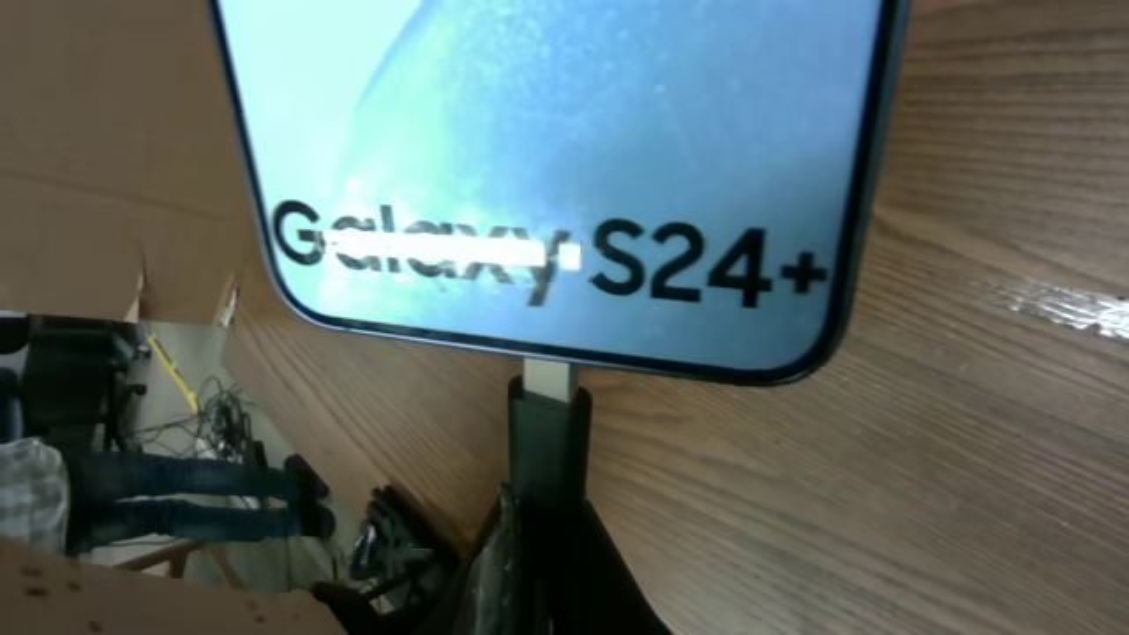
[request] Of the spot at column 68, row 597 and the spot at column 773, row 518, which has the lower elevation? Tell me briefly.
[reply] The one that's lower is the spot at column 773, row 518.
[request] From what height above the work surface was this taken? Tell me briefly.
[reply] The camera is 0.354m above the work surface.
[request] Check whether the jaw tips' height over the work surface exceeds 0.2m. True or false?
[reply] true
